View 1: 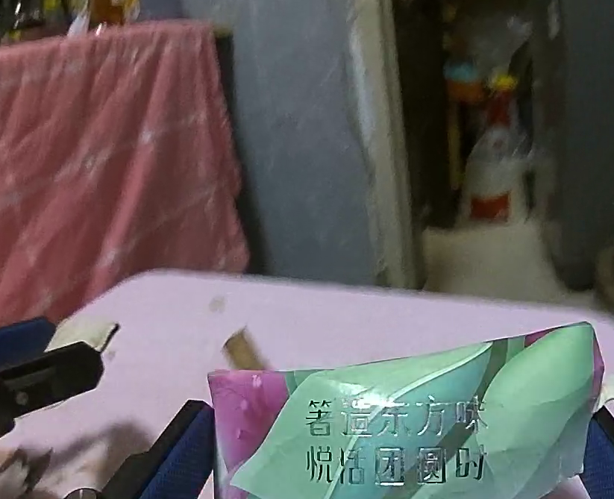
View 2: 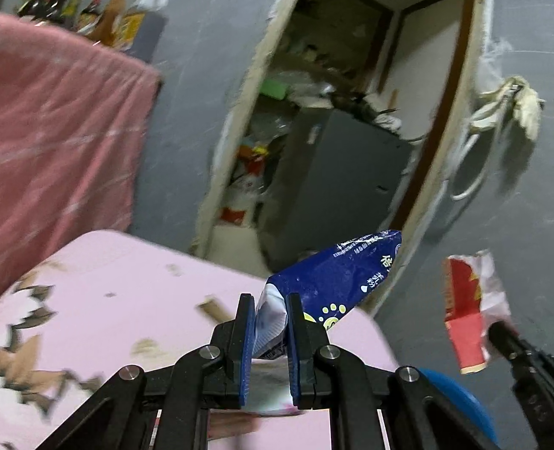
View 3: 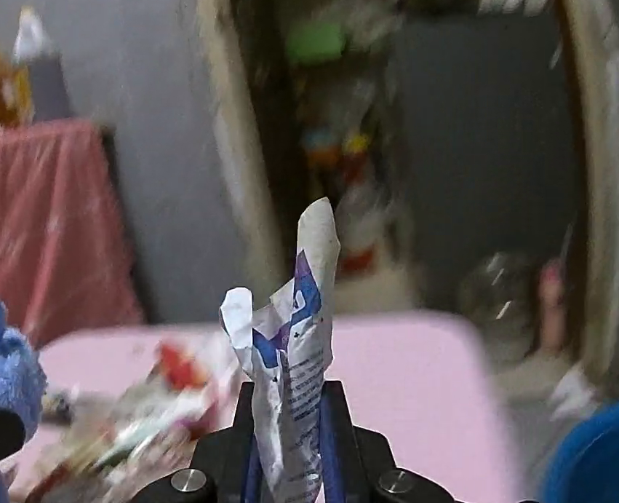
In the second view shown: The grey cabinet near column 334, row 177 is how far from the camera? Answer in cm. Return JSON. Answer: {"estimate_cm": 115.4}
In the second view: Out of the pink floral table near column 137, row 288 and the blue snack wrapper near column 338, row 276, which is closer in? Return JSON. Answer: {"estimate": "blue snack wrapper"}
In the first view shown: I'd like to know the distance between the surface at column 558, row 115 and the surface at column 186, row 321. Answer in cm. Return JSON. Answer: {"estimate_cm": 101.1}
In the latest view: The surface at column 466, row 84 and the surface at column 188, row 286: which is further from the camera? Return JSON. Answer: {"estimate": "surface at column 466, row 84"}
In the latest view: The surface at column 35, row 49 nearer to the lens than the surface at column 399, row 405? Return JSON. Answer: {"estimate": false}
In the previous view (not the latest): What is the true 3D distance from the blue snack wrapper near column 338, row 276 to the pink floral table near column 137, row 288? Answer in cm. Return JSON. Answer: {"estimate_cm": 22.0}
